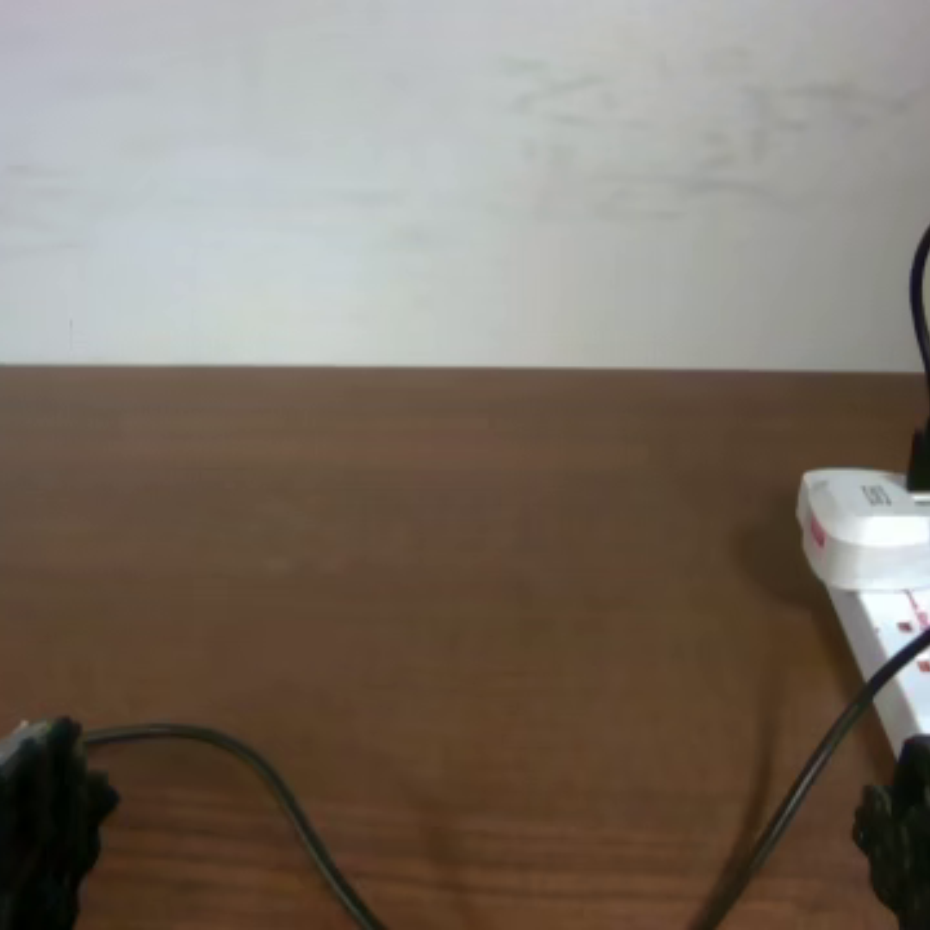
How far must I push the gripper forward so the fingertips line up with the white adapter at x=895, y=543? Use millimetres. 225 millimetres
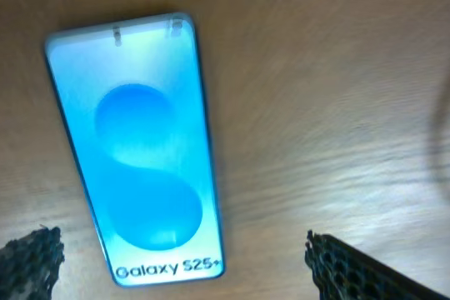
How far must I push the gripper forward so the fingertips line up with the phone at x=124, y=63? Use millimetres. 69 millimetres
